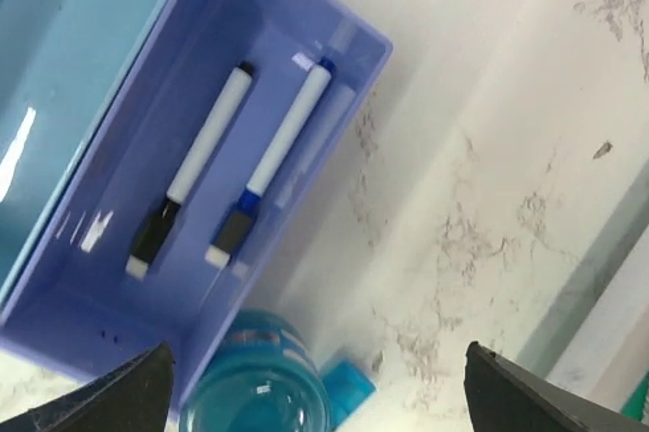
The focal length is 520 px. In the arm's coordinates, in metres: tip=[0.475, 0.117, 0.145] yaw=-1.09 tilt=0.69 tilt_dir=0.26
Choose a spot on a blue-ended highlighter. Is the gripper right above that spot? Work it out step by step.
Blue-ended highlighter: at (239, 223)
Spot straight below the gripper: (274, 279)
Gap right in the picture ≈ -0.019 m
Gap up in the picture ≈ 0.031 m
Picture right, in the arm's axes = (cos(yaw), sin(yaw)) = (cos(-1.09), sin(-1.09)) = (0.462, -0.887)
Picture up, in the arm's axes = (-sin(yaw), cos(yaw)) = (0.887, 0.462)
Move = gap right · picture right + gap up · picture up = -0.019 · (0.462, -0.887) + 0.031 · (0.887, 0.462) = (0.019, 0.031) m
Goal = tip + move = (0.475, 0.117) + (0.019, 0.031) = (0.494, 0.148) m
Length of the move = √(0.019² + 0.031²) = 0.036 m
Lined up (within 0.02 m)? 0.036 ≥ 0.02, so no
